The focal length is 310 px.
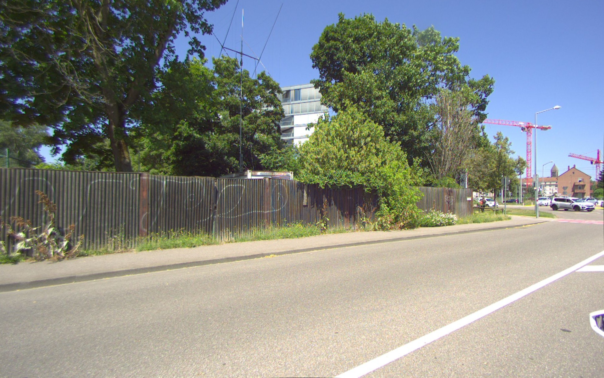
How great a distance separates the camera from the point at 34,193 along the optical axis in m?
7.38

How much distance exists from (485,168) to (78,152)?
1532 inches

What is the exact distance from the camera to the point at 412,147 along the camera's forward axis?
2178 centimetres

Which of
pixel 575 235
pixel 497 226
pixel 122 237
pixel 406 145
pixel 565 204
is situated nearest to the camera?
pixel 122 237

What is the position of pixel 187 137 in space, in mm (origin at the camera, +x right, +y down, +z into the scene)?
(-10220, -4489, 27140)

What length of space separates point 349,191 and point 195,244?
7.18 meters

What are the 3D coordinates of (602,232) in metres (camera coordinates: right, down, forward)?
(12.53, 1.67, 13.02)

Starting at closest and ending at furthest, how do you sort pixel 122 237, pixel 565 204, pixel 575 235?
pixel 122 237 → pixel 575 235 → pixel 565 204

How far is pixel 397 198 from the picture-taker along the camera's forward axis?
563 inches

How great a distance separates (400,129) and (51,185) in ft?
65.4

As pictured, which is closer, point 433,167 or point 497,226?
point 497,226

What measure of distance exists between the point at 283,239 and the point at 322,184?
3.53 metres

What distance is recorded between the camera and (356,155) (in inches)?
644

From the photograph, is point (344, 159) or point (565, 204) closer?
point (344, 159)

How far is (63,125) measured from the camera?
1353 centimetres

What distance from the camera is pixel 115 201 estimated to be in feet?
27.3

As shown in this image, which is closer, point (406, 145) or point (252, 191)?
point (252, 191)

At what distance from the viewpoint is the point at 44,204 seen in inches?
284

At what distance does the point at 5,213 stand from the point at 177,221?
3.76 meters

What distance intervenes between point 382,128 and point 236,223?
1411 centimetres

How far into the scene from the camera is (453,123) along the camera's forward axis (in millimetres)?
19633

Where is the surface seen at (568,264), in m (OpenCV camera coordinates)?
(5.90, 1.58, 6.92)

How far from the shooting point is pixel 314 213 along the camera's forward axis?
40.7 ft
